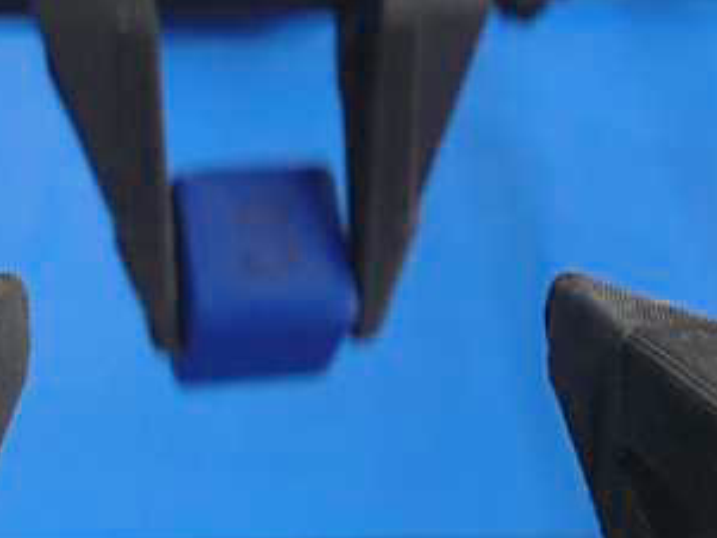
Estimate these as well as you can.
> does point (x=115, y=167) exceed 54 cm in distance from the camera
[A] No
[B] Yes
[A] No
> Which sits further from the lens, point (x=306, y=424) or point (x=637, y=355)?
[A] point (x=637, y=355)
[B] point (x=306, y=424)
[B] point (x=306, y=424)
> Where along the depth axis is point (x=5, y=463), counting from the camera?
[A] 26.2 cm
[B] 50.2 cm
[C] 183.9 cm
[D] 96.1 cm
[B] 50.2 cm
